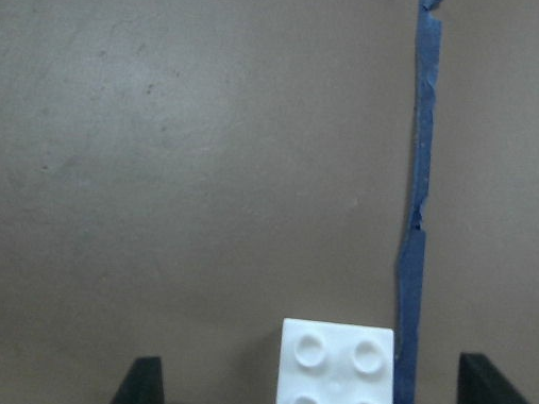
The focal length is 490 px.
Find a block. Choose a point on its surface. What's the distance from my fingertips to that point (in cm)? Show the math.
Where the fingertips would meet: at (308, 371), depth ~ 16.0 cm
Block: at (336, 370), depth ~ 13.5 cm
Forward = object depth - fingertip depth = 13.5 - 16.0 = -2.5 cm
Right of the fingertips ~ 0.6 cm
Down from the fingertips ~ -0.9 cm
Distance = sqrt(forward**2 + right**2 + down**2) = sqrt((-2.5)**2 + 0.6**2 + (-0.9)**2) = 2.7 cm
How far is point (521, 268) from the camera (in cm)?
16.7
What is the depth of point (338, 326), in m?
0.139
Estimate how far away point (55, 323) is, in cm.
15.9
